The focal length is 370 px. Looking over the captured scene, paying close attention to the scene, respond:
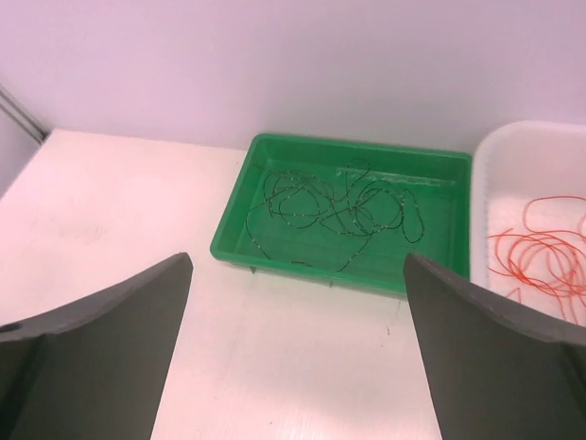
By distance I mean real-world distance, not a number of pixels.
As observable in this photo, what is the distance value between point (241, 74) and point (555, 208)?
533 mm

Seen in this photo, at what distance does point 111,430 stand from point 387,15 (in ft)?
1.592

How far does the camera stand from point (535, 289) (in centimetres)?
51.6

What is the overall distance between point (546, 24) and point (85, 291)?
753 millimetres

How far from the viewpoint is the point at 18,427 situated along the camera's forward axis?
0.213 ft

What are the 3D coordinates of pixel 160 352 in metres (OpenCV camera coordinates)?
(-0.043, 0.043, 0.119)

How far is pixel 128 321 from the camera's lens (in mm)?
97

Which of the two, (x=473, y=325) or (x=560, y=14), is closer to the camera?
(x=473, y=325)

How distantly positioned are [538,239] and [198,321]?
21.02 inches

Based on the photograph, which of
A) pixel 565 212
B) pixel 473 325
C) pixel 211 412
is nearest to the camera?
pixel 473 325

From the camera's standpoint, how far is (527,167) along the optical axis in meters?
0.527

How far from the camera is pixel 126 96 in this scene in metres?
0.701

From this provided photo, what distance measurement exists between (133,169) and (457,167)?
0.623m

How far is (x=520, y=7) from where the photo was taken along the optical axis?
393mm

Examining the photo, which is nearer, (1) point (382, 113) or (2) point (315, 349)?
(2) point (315, 349)

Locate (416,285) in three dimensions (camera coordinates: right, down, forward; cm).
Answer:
(4.7, 2.5, 13.8)

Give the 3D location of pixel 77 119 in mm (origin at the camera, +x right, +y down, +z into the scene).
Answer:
(-478, -222, 818)

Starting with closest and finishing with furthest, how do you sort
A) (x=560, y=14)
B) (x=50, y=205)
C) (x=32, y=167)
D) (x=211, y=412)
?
(x=560, y=14) < (x=211, y=412) < (x=50, y=205) < (x=32, y=167)

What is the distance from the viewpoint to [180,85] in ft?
2.091

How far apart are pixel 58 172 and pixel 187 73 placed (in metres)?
0.408

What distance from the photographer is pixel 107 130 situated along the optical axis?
819mm

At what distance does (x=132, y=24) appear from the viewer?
55.2 cm

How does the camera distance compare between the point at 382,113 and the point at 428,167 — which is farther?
the point at 428,167
